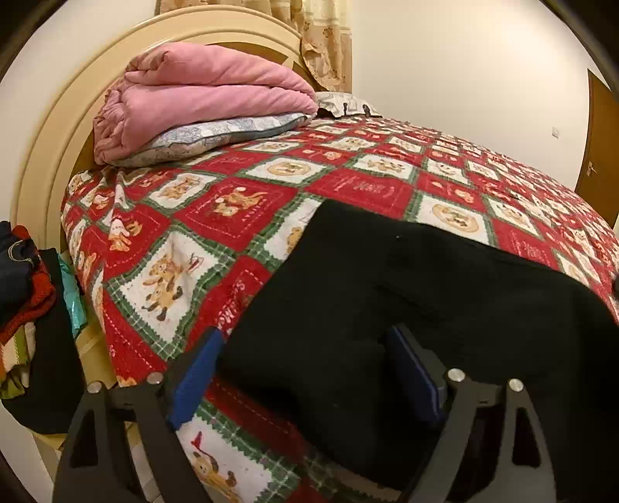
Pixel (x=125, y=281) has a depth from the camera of 5.8 inches.
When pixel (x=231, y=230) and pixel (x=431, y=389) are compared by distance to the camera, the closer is pixel (x=431, y=389).
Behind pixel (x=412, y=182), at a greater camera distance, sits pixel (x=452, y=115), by 45.4 inches.
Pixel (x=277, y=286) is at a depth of 4.5 inches.
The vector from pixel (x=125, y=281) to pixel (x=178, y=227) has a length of 2.6 inches.
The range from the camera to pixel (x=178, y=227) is 7.2 inches.
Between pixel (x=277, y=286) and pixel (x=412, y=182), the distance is 8.7 inches.
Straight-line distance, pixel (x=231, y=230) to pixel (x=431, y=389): 6.4 inches.
